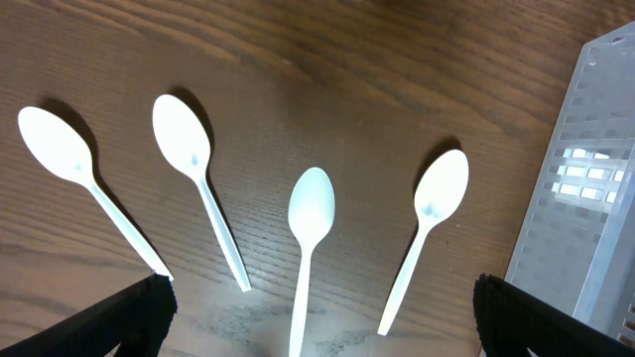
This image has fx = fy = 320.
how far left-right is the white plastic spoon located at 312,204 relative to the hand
0.6 centimeters left
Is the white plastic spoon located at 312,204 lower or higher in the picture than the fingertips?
higher
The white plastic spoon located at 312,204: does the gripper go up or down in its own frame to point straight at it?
down
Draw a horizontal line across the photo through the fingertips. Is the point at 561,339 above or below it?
below
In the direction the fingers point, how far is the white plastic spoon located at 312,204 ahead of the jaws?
about 15.4 centimeters
